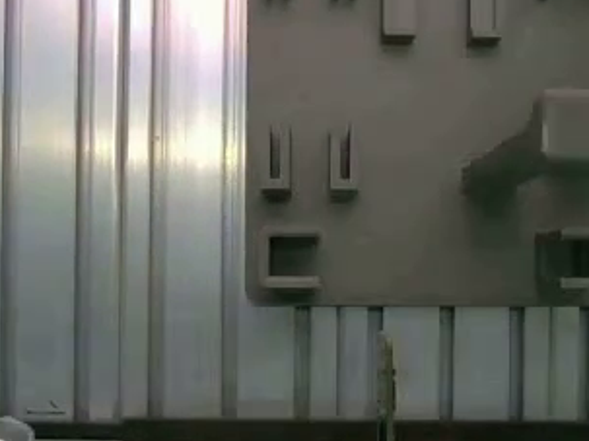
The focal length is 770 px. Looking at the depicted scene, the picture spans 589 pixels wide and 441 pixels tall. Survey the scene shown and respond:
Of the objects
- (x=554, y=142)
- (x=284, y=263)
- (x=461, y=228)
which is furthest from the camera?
(x=461, y=228)

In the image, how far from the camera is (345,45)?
42.6cm

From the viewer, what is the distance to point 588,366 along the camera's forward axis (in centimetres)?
41.7

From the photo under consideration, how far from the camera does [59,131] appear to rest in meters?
0.43

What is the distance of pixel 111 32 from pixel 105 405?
0.20 m

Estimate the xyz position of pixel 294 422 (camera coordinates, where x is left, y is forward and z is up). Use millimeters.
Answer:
(0, 401, -107)

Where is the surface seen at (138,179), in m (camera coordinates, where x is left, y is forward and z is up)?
(0.084, 0.428, 0.022)

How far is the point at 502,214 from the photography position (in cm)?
41.8

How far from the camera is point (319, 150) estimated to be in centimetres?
42.1

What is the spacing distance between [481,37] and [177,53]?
0.17 metres

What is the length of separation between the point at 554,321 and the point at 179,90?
243 mm

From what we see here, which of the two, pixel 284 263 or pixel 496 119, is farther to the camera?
pixel 496 119

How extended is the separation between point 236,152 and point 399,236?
100 millimetres

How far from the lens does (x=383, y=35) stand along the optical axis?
420mm

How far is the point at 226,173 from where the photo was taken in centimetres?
42.8

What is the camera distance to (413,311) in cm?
42.0

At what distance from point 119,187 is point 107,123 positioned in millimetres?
35

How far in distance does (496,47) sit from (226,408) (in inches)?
9.72

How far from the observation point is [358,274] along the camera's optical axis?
1.368ft

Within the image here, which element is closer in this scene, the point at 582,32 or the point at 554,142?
the point at 554,142

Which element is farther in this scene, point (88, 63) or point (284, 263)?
point (88, 63)

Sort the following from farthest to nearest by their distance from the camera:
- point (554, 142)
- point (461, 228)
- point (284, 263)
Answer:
point (461, 228)
point (284, 263)
point (554, 142)

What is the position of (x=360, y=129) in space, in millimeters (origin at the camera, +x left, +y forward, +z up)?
(-36, 422, 49)
